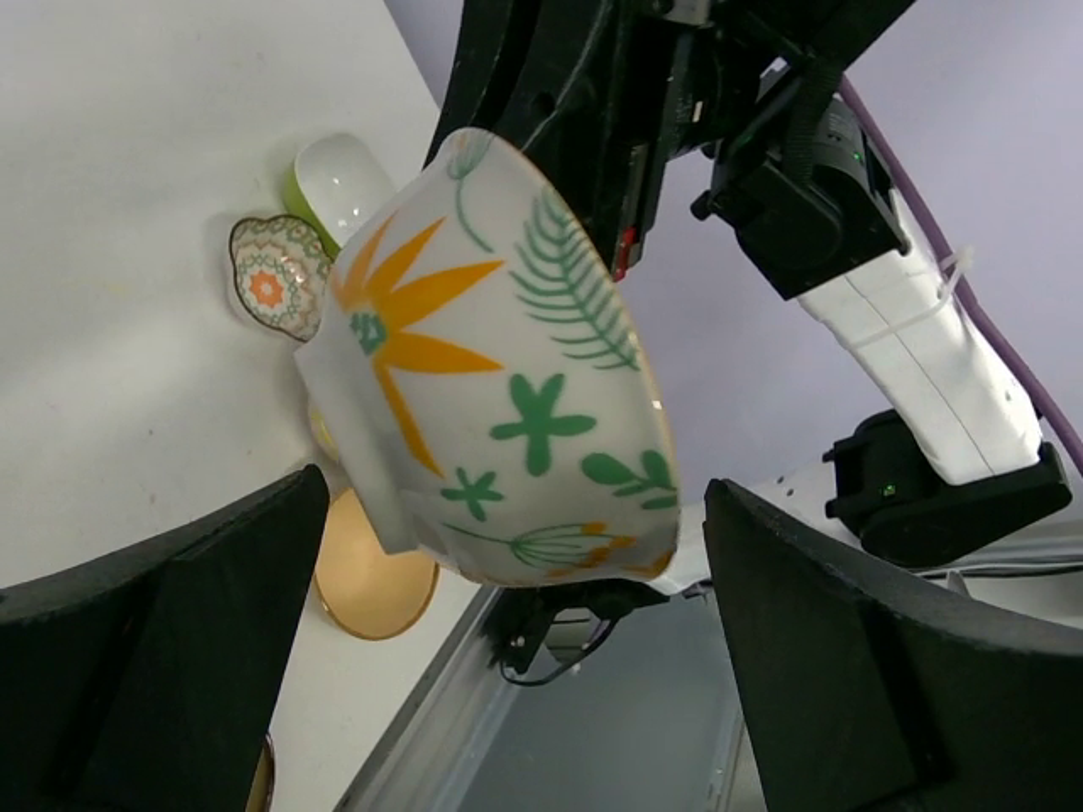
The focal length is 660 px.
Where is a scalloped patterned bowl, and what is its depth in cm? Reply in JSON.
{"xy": [476, 373], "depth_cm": 12.1}
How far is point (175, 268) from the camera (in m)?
0.453
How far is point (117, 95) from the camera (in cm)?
44.5
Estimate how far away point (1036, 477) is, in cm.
36.4
